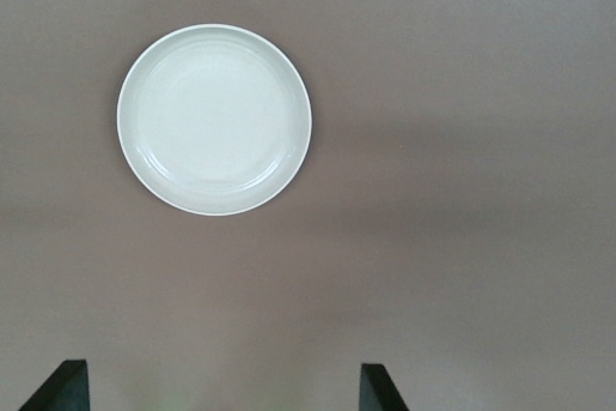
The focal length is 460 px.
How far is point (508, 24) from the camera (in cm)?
47.5
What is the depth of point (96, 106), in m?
0.482
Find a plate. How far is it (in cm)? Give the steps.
Pixel: (214, 113)
Edge pixels: (117, 119), (310, 119)
Span in the image = 310 - 117 = 193 px
Physical span ≈ 19.6 cm
Distance from the camera = focal length · physical span / span in the image = 460 · 19.6 / 193 = 46.7 cm
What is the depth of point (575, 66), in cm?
49.5
